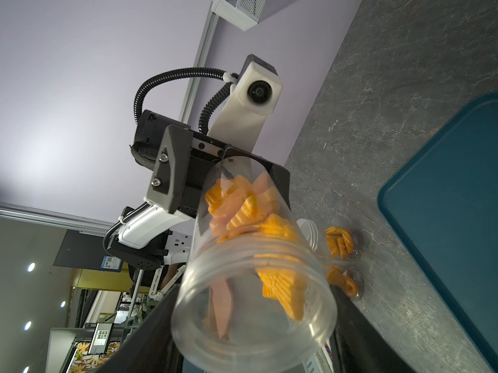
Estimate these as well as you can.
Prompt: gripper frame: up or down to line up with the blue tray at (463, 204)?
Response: Down

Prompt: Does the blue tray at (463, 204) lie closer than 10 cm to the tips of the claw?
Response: No

